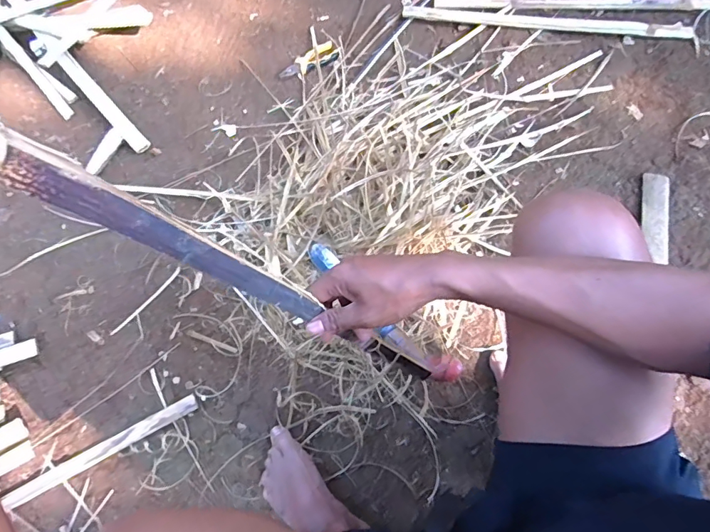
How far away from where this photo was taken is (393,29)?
105.0 cm

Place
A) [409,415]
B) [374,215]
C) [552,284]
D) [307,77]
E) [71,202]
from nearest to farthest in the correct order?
[71,202] → [552,284] → [409,415] → [374,215] → [307,77]

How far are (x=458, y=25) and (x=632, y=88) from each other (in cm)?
40.8

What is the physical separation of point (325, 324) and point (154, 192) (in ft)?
2.06

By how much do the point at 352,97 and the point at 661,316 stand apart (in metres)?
0.79

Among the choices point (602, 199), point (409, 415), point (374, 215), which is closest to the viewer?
point (602, 199)

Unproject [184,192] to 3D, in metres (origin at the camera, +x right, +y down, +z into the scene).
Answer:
(-0.339, -0.146, 0.889)

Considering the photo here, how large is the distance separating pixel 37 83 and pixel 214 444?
93.1 cm

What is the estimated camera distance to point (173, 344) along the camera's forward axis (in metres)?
0.80

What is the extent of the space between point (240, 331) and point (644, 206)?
76.9 centimetres

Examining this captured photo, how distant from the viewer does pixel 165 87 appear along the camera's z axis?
103.4 cm

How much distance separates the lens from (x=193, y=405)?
733mm

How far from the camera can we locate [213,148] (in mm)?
938

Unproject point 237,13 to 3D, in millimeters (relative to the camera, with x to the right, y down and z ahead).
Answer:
(-293, -630, 1117)

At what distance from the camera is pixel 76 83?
3.332 ft

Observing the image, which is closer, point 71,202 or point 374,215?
point 71,202

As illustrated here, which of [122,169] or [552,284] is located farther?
[122,169]

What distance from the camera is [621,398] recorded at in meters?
0.40

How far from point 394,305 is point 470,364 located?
1.380 ft

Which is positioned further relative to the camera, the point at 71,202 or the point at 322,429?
the point at 322,429

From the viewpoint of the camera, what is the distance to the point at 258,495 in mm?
691

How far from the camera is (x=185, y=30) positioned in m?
1.11

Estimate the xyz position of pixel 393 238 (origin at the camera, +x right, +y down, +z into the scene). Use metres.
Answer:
(0.065, -0.047, 0.762)
